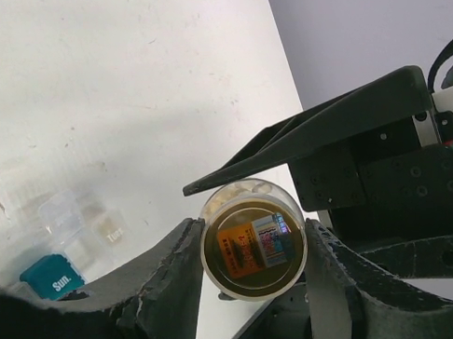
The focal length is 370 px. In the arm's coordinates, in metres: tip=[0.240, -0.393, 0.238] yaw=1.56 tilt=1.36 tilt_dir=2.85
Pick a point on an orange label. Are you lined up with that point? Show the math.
Orange label: pixel (239, 245)
Where the gripper would land if it went straight down: (255, 225)
Error right in the image ≈ -0.013 m
Error up in the image ≈ -0.010 m
Image right, in the arm's axes = (cos(yaw), sin(yaw)) = (cos(1.56), sin(1.56)) = (0.011, 1.000)
Image up, in the arm's axes = (-sin(yaw), cos(yaw)) = (-1.000, 0.011)
Move = error right × image right + error up × image up = -0.013 × (0.011, 1.000) + (-0.010) × (-1.000, 0.011) = (0.010, -0.013) m
Goal = tip + move = (0.240, -0.393) + (0.010, -0.013) = (0.250, -0.406) m
Distance to move = √(0.010² + (-0.013)²) = 0.016 m
Lined up (within 0.02 m)? 0.016 < 0.02, so yes
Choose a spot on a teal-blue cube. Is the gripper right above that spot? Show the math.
Teal-blue cube: pixel (52, 277)
Where the gripper would land if it went straight down: (255, 225)
Error right in the image ≈ 0.007 m (measured parallel to the ground, though from here the point appears left of the landing spot)
Error up in the image ≈ -0.013 m
Image right, in the arm's axes = (cos(yaw), sin(yaw)) = (cos(1.56), sin(1.56)) = (0.011, 1.000)
Image up, in the arm's axes = (-sin(yaw), cos(yaw)) = (-1.000, 0.011)
Move = error right × image right + error up × image up = 0.007 × (0.011, 1.000) + (-0.013) × (-1.000, 0.011) = (0.013, 0.007) m
Goal = tip + move = (0.240, -0.393) + (0.013, 0.007) = (0.253, -0.386) m
Distance to move = √(0.013² + 0.007²) = 0.015 m
Lined up (within 0.02 m)? 0.015 < 0.02, so yes
